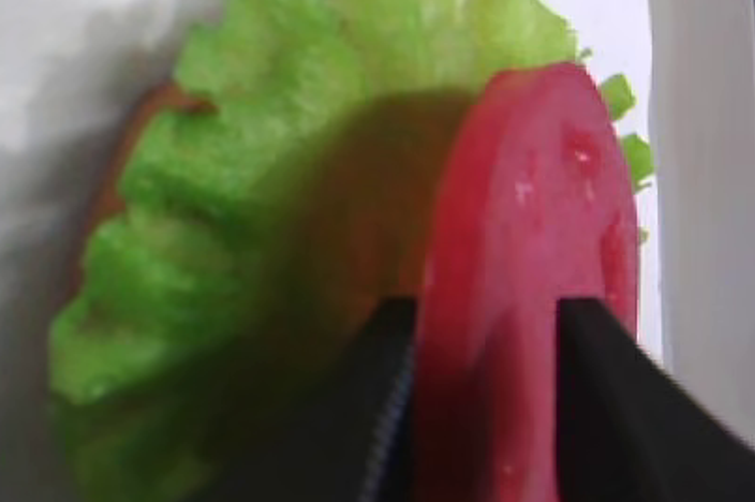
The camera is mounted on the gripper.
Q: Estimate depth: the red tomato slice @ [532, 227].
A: It's about 4.8 inches away.
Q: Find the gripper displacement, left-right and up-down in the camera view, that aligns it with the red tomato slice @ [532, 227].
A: The move is 0.2 inches right and 0.6 inches up.
